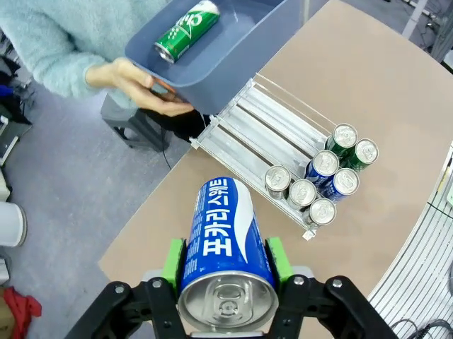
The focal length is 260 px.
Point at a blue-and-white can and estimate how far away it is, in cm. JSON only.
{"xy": [323, 166], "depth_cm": 45.9}
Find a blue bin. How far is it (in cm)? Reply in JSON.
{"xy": [213, 81], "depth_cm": 33.2}
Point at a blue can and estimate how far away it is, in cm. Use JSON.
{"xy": [343, 185], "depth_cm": 44.4}
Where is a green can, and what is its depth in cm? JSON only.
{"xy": [178, 39], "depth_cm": 40.7}
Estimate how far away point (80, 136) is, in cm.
181.2
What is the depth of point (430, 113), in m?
0.576
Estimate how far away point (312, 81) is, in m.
0.653
